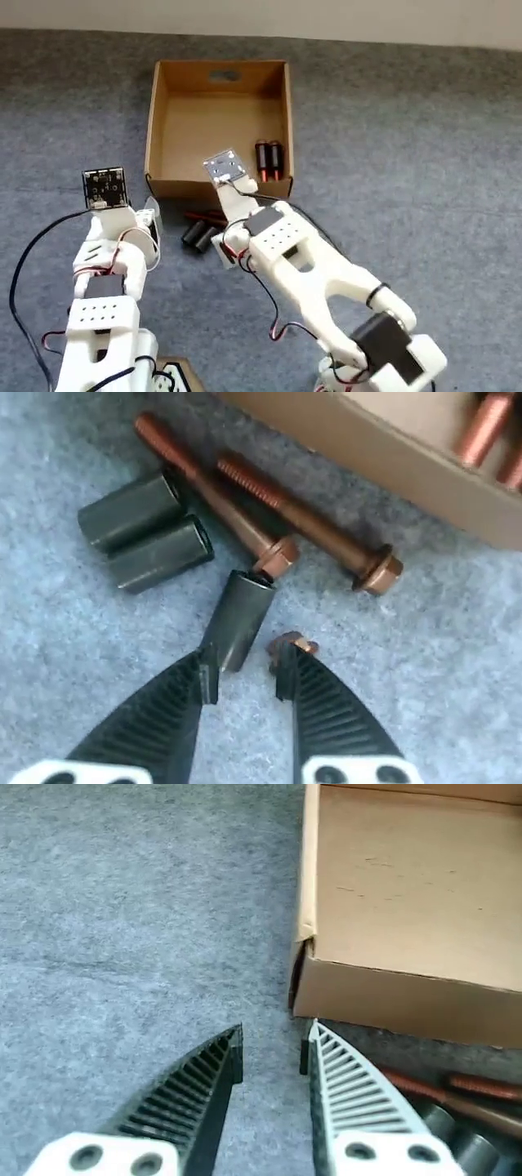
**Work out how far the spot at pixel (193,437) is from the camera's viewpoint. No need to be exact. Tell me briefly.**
140 mm.

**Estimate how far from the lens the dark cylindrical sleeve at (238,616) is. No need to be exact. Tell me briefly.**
The depth is 132 mm.

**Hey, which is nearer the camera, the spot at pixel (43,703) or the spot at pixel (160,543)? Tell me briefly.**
The spot at pixel (160,543) is nearer.

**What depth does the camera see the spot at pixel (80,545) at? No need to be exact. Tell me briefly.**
It's 147 mm away.

